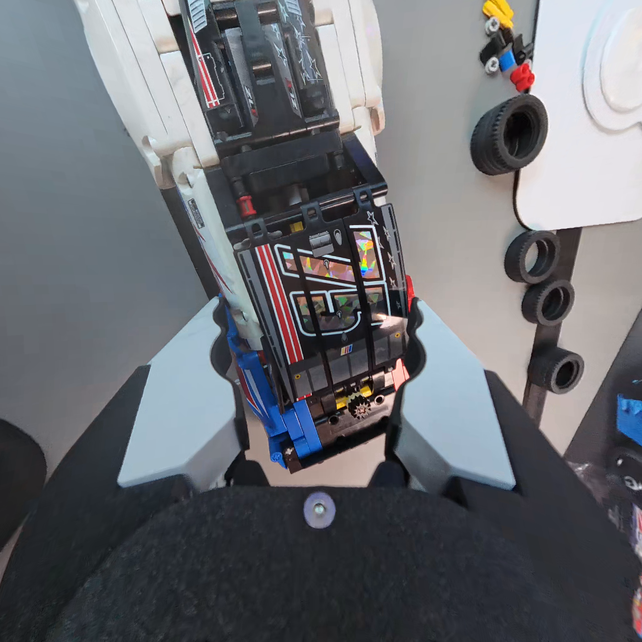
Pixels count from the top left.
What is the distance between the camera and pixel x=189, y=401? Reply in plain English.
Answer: About 75 mm from the camera.
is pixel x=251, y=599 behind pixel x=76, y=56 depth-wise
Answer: No.
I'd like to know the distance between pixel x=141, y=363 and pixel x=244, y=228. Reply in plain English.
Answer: Around 126 mm, point to point.
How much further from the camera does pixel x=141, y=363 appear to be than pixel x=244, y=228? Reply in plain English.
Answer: Pixel x=141, y=363 sits 65 mm further back.
